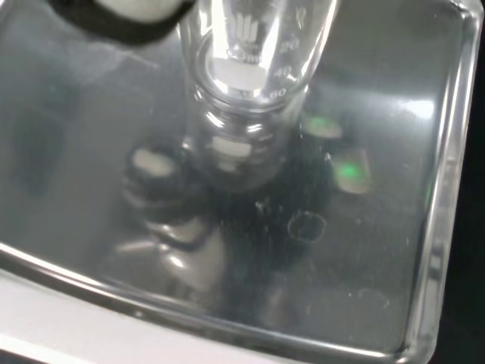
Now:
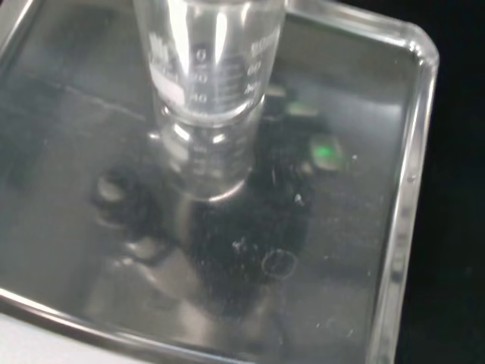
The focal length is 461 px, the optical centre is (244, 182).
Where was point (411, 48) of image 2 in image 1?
[454, 1]
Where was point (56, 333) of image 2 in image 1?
[62, 292]
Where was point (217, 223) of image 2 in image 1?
[239, 182]
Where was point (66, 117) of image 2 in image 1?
[77, 66]
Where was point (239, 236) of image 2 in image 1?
[263, 196]
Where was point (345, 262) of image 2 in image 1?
[380, 227]
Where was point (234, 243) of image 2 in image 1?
[257, 203]
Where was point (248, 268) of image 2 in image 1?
[272, 231]
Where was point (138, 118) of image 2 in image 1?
[154, 69]
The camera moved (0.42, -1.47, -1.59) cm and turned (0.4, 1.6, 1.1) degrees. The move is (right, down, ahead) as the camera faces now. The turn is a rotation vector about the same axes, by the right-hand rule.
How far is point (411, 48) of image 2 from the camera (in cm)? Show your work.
Match in image 1: (454, 1)
Lens distortion: small
Without the rotation = (454, 1) rotated by (-0.4, -1.6, -1.1) degrees = (435, 3)
Shift in y = 3 − 48 = -45 px
Pixels from centre = 3 − 182 = -179 px
Depth = (focal length × move down − pixels from centre × move ahead) / shift = (461 × (-1.47) − (-179) × (-1.59)) / (-45) = (-677.67 − 284.61) / (-45) = -962.28 / (-45) = 21.4 cm
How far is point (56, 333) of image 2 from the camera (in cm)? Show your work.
Match in image 1: (62, 292)
Lens distortion: small
Without the rotation = (62, 292) rotated by (-0.4, -1.6, -1.1) degrees = (49, 300)
Shift in y = 300 − 333 = -33 px
Pixels from centre = 300 − 182 = 118 px
Depth = (focal length × move down − pixels from centre × move ahead) / shift = (461 × (-1.47) − 118 × (-1.59)) / (-33) = (-677.67 − (-187.62)) / (-33) = -490.05 / (-33) = 14.8 cm
